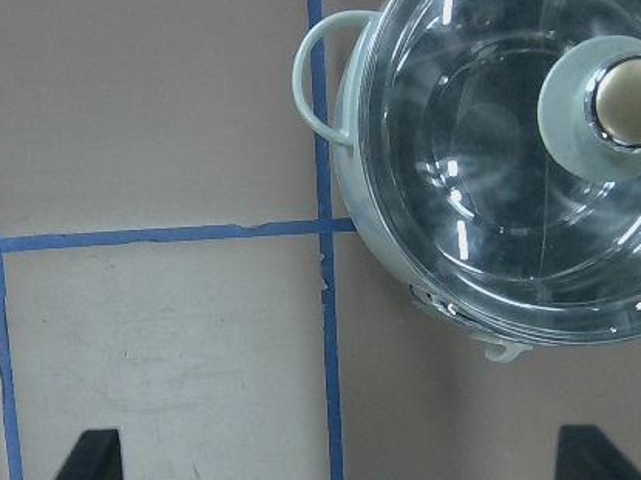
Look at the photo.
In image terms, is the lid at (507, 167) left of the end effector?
No
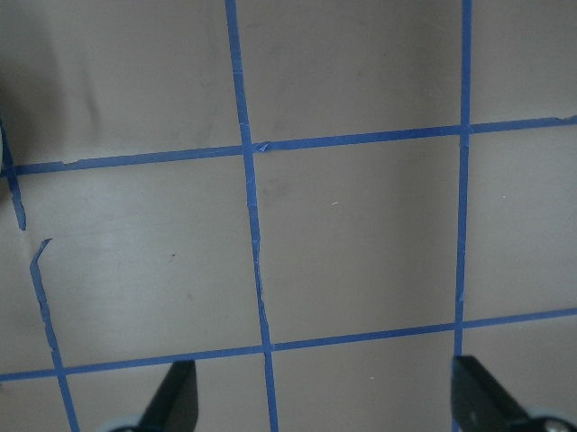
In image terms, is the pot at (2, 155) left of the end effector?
Yes
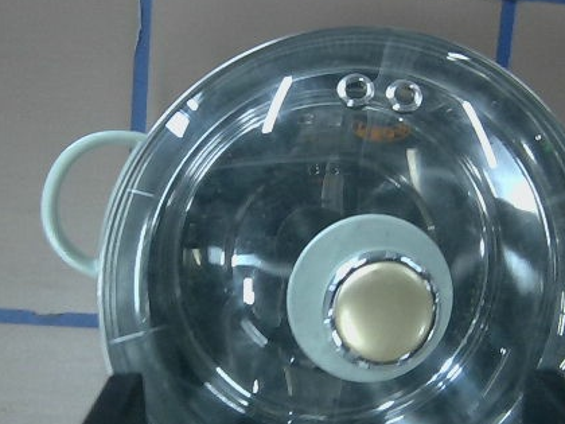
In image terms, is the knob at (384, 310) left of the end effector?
No
